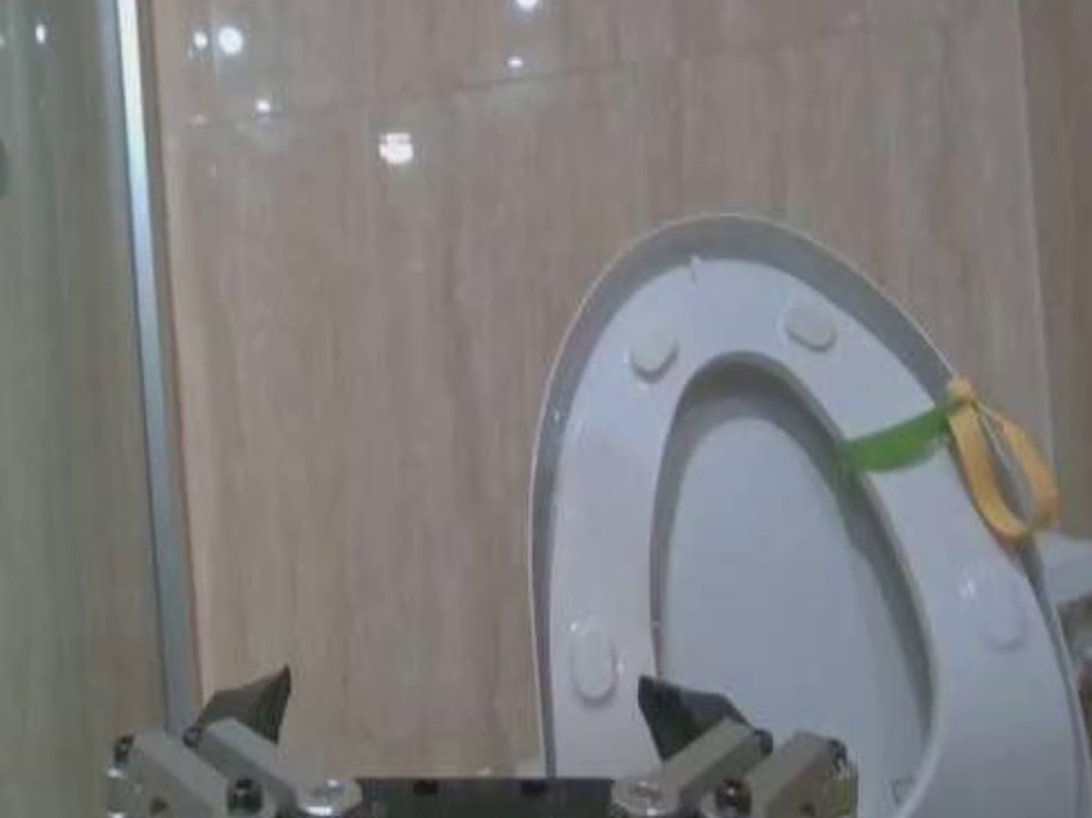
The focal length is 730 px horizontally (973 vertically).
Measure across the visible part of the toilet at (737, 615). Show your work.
Actual size ≈ 35.7 cm
Edges: (534, 632), (1040, 591)
Size in the image = √((1040 - 534)² + (632 - 591)²) = 508 px
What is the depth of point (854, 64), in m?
0.851
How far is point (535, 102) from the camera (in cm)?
86.1
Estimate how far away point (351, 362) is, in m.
0.865
